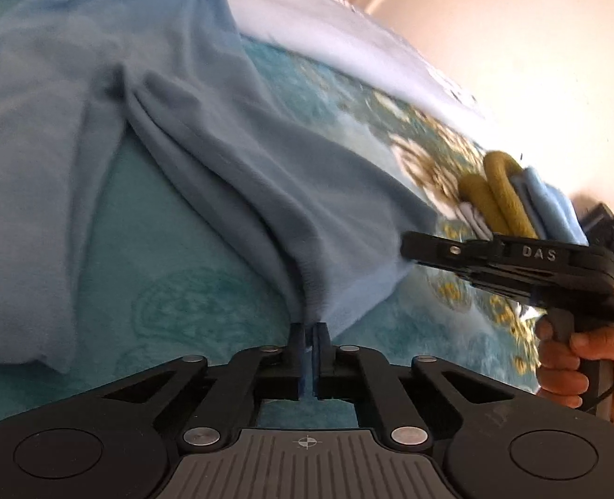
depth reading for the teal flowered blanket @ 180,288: 160 mm
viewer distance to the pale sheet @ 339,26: 528 mm
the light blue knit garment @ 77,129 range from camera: 163 mm
